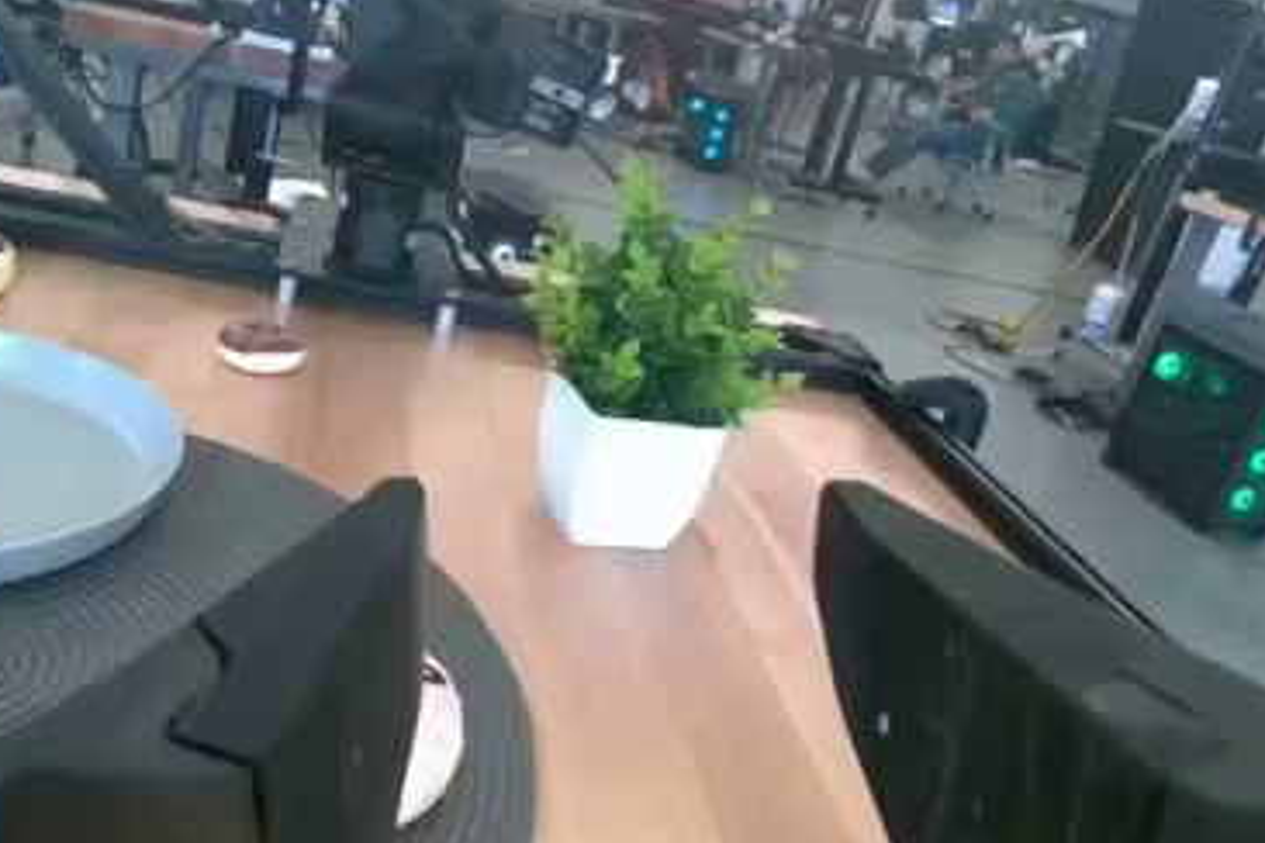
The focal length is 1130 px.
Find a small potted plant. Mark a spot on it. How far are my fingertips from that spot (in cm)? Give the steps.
Where the fingertips would meet: pixel (608, 560), depth ~ 10.9 cm
Small potted plant: pixel (644, 302), depth ~ 46.8 cm
Forward = object depth - fingertip depth = 46.8 - 10.9 = 35.9 cm
Right of the fingertips ~ 5.0 cm
Down from the fingertips ~ -4.6 cm
Total distance = sqrt(forward**2 + right**2 + down**2) = sqrt(35.9**2 + 5.0**2 + (-4.6)**2) = 36.5 cm
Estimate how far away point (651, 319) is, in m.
0.469
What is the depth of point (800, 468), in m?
0.665
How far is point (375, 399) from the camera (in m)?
0.618
